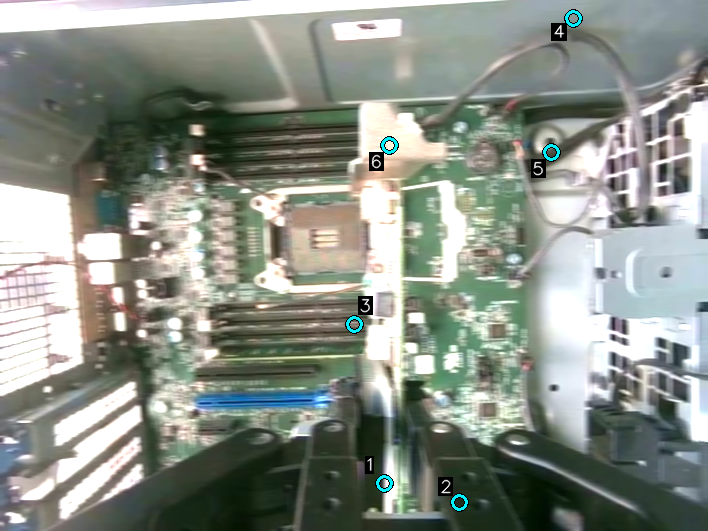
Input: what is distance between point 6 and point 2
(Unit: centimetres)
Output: 8.8
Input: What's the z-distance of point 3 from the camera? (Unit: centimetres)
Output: 31.5
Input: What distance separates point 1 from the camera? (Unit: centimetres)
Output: 12.5
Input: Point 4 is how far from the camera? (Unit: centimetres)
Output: 19.7
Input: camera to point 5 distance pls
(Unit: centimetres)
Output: 31.6
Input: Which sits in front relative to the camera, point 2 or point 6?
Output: point 2
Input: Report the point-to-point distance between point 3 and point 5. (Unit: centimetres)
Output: 19.1
